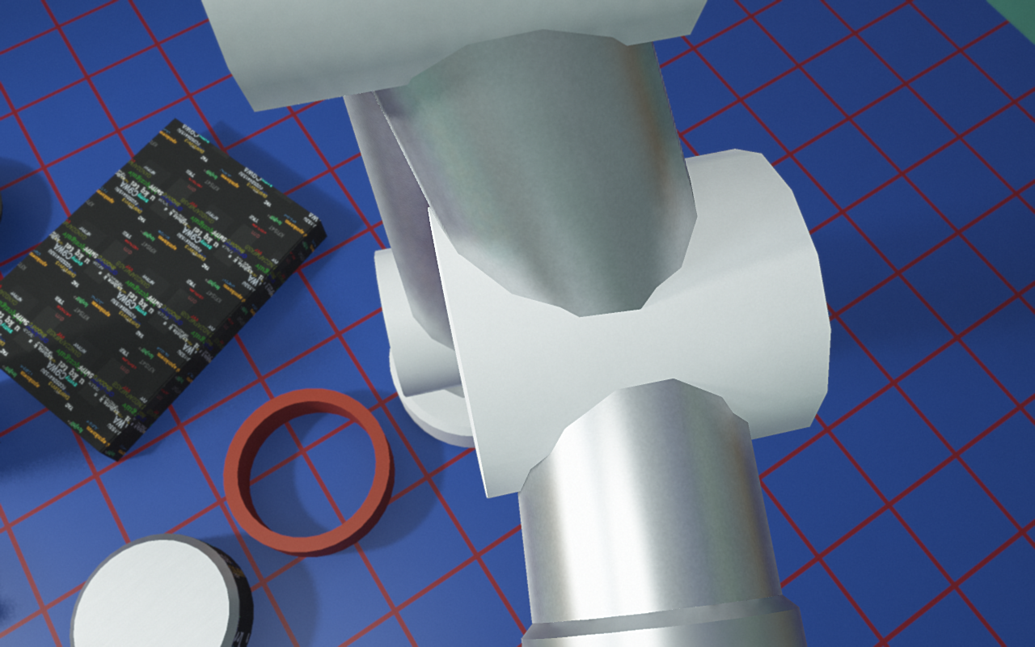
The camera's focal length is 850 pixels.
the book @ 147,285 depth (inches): 20.1
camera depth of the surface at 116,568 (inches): 17.2
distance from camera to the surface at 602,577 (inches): 6.9
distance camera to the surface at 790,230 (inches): 7.4
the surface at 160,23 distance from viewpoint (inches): 24.2
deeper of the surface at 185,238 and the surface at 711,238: surface at 185,238
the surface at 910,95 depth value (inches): 23.4
